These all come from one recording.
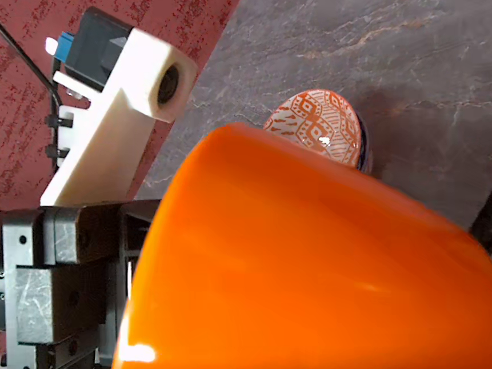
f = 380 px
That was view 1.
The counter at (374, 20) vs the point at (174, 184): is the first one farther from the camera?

Yep

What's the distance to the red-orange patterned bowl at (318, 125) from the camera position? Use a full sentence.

The depth at the red-orange patterned bowl at (318, 125) is 387 millimetres.

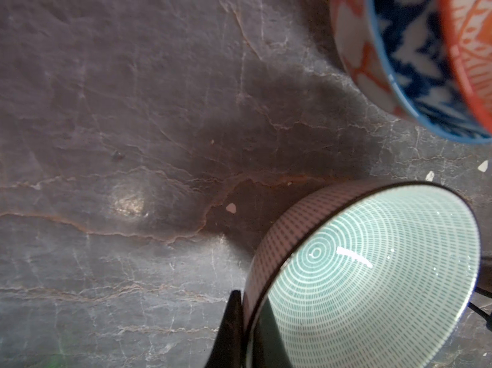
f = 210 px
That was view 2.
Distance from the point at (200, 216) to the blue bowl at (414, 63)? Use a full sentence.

The estimated distance from the point at (200, 216) to the blue bowl at (414, 63) is 109 millimetres.

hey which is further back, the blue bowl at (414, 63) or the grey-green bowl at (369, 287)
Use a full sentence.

As for the blue bowl at (414, 63) and the grey-green bowl at (369, 287), the farther away is the grey-green bowl.

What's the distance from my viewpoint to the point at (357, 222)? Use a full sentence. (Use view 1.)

From where the picture was taken, the point at (357, 222) is about 73 millimetres away.

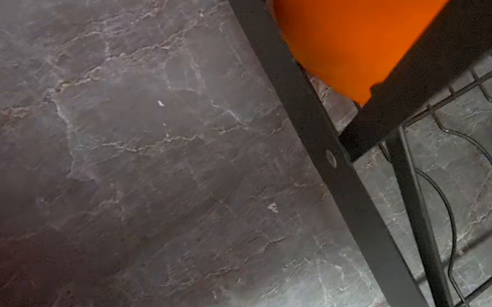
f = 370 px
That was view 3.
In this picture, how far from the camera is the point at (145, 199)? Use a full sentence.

Along the camera's viewing axis, the point at (145, 199) is 211 millimetres out.

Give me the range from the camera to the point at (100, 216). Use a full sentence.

The distance from the camera to the point at (100, 216) is 210 millimetres.

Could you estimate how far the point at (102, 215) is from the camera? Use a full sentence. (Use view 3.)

The camera's distance to the point at (102, 215) comes out to 210 millimetres.

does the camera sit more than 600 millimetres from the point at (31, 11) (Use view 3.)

Nope

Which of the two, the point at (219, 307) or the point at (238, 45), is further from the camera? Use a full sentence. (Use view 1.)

In terms of distance to the camera, between the point at (219, 307) and the point at (238, 45) the larger belongs to the point at (238, 45).

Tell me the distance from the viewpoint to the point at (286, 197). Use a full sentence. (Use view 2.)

Seen from the camera, the point at (286, 197) lies at a depth of 129 millimetres.

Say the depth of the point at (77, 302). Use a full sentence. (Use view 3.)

The point at (77, 302) appears at a camera distance of 202 millimetres.

